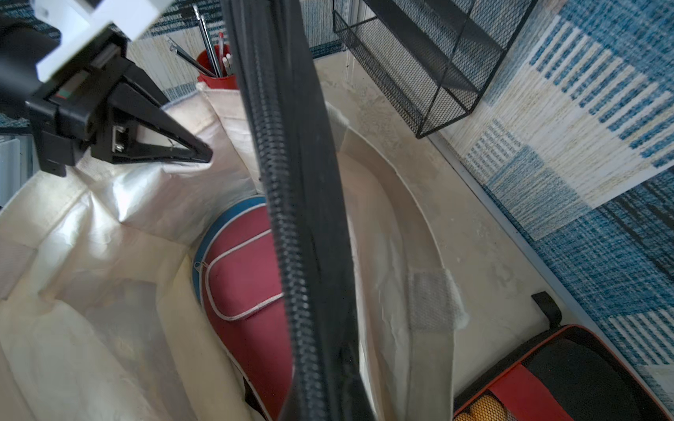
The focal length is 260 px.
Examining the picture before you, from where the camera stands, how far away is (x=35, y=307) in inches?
7.44

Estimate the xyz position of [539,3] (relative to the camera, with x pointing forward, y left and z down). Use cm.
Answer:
(38.1, -27.5, -26.4)

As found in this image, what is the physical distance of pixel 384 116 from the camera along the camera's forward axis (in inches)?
24.81

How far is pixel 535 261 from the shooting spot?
1.640 ft

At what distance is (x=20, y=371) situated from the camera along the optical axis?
16.2cm

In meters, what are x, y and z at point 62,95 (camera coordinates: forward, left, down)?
(0.164, 0.179, -0.070)

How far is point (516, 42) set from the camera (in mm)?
423

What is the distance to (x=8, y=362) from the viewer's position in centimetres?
16.1

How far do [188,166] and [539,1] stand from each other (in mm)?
493

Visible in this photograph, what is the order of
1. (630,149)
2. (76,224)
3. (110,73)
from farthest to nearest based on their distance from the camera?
(630,149) → (76,224) → (110,73)

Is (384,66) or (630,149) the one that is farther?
(384,66)

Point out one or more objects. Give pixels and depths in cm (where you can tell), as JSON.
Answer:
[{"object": "maroon case", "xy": [244, 288]}, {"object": "black-and-red case", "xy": [563, 390], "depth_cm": 37.1}]

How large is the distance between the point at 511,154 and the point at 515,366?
32.4 centimetres

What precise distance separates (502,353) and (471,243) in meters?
0.170

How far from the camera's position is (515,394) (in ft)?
1.177

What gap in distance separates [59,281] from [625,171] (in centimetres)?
63.9

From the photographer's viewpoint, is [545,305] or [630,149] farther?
[545,305]

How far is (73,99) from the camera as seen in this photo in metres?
0.166
